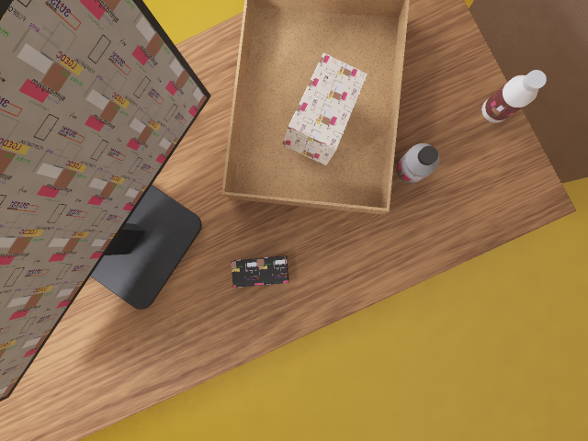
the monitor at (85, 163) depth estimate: 18.4 inches
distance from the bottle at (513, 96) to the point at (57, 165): 26.9 inches
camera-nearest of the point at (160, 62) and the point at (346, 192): the point at (160, 62)
